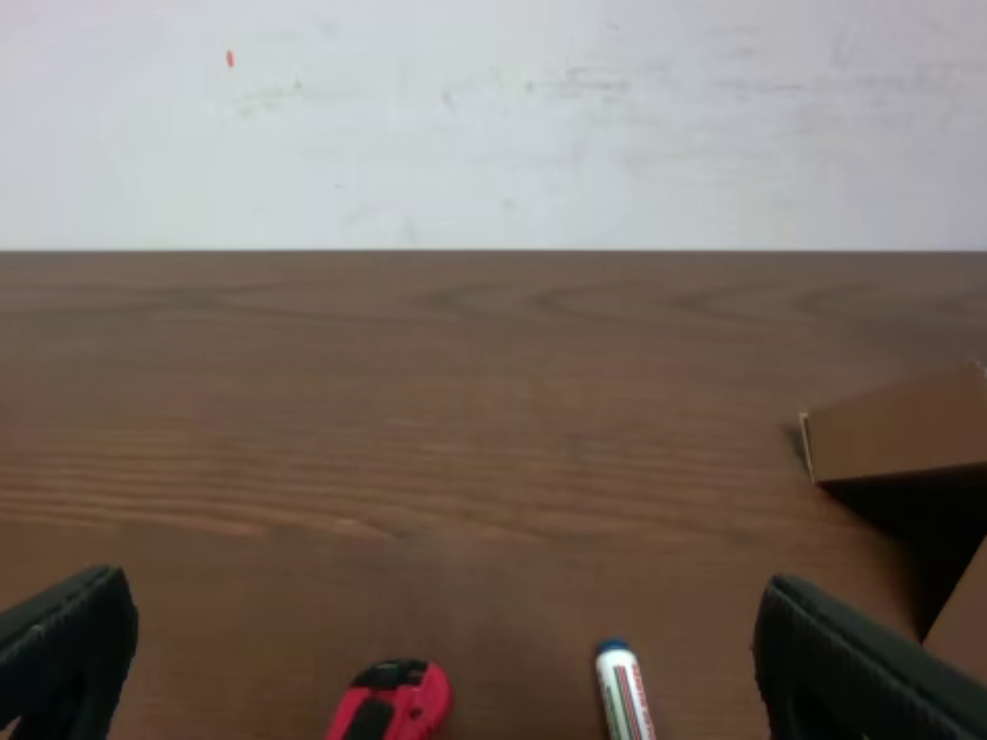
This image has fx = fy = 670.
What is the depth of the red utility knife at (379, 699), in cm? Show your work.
Real span: about 3.9 cm
Edges: (342, 699), (449, 699)
Span in the image = 449 - 342 = 107 px
Distance = focal length * real span / span in the image = 670 * 3.9 / 107 = 24.4 cm
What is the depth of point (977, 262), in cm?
57.2
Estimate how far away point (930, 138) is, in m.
0.520
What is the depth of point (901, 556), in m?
0.307
